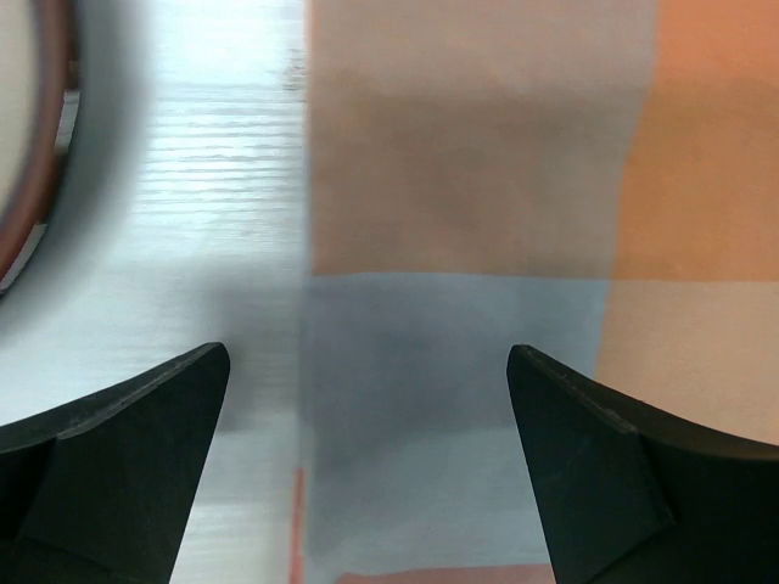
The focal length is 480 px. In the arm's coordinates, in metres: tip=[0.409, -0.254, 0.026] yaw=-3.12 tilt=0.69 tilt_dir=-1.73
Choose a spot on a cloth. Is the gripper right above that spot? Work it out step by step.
Cloth: pixel (548, 175)
Spot straight below the gripper: (366, 353)
Offset right in the picture ≈ 0.054 m
Offset up in the picture ≈ 0.054 m
Picture right, in the arm's axes = (cos(yaw), sin(yaw)) = (cos(-3.12), sin(-3.12)) = (-1.000, -0.022)
Picture up, in the arm's axes = (-sin(yaw), cos(yaw)) = (0.022, -1.000)
Move = offset right × picture right + offset up × picture up = 0.054 × (-1.000, -0.022) + 0.054 × (0.022, -1.000) = (-0.053, -0.055) m
Target = tip + move = (0.409, -0.254) + (-0.053, -0.055) = (0.356, -0.309) m
Length of the move = √((-0.053)² + (-0.055)²) = 0.076 m
Lined up (within 0.02 m)? 0.076 ≥ 0.02, so no
